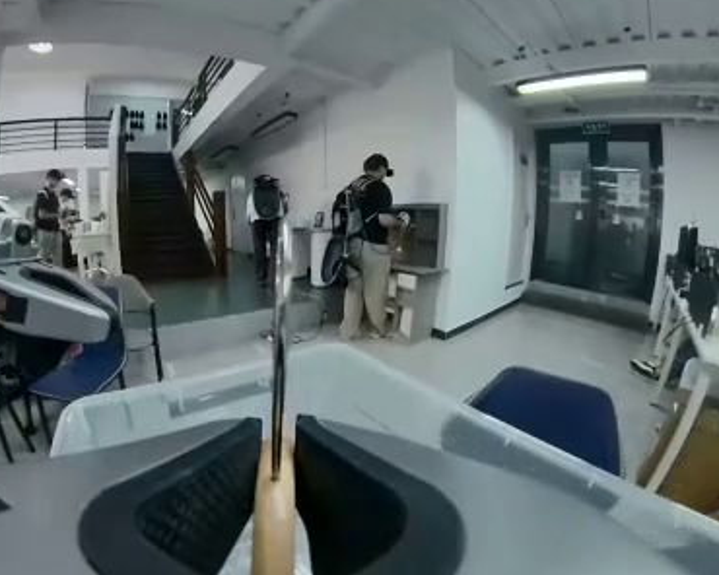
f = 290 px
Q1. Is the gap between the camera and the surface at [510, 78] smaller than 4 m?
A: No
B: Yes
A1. B: Yes

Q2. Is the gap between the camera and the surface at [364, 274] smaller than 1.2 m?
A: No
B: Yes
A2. A: No

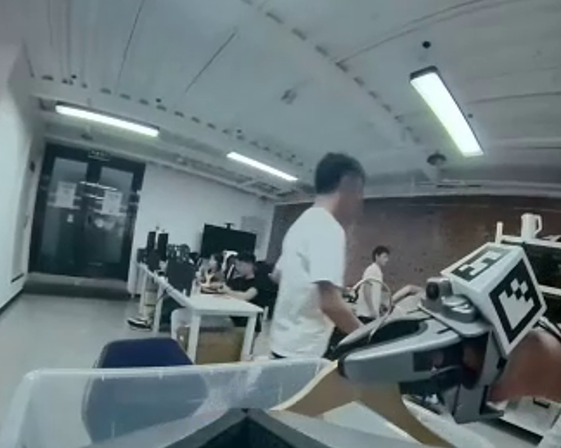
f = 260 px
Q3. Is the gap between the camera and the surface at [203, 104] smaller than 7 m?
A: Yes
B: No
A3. A: Yes

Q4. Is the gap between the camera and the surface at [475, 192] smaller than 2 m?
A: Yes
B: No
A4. B: No

